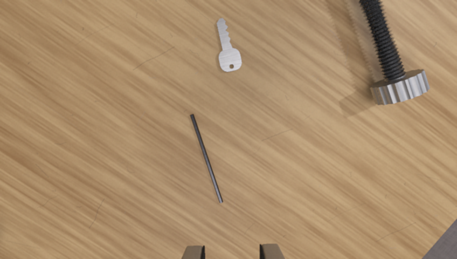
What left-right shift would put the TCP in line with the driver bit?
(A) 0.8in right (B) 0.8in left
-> B
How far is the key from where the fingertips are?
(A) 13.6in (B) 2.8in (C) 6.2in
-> C
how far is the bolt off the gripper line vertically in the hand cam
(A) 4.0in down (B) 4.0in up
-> B
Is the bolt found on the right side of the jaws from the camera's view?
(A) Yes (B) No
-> A
